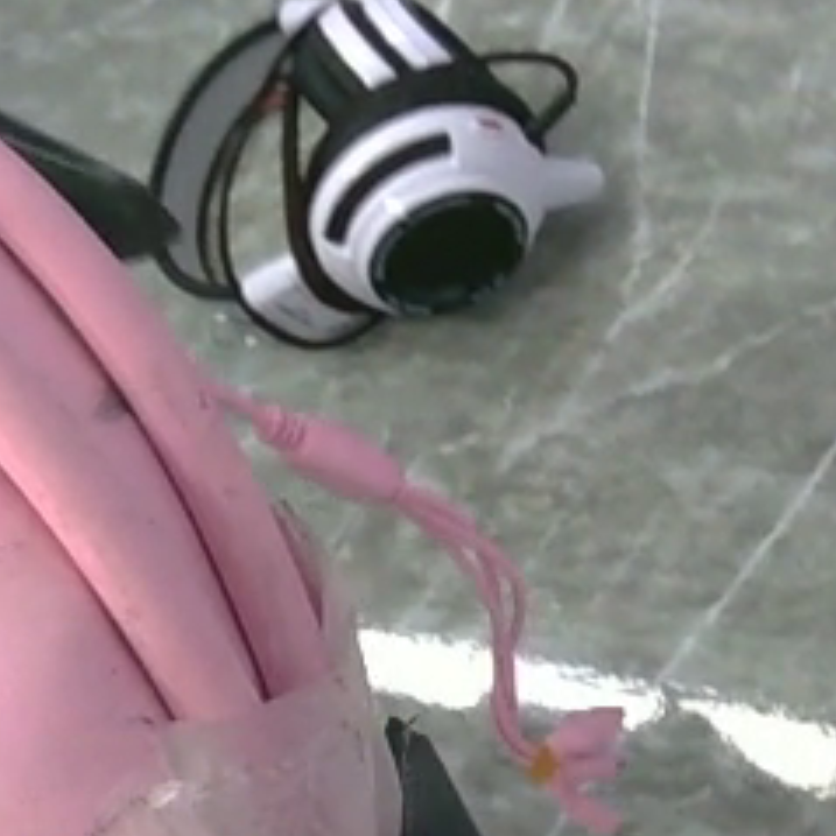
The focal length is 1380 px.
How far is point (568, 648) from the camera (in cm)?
53.5
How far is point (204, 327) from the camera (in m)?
0.67
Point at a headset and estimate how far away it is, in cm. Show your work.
Location: (421, 194)
Opposite edges: (293, 341), (450, 28)
Size in pixels = √((450 - 293)² + (341 - 28)²) = 350 px
Physical size ≈ 14.4 cm
Distance from the camera = focal length × physical size / size in pixels = 1380 × 14.4 / 350 = 56.8 cm
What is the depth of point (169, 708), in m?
0.09
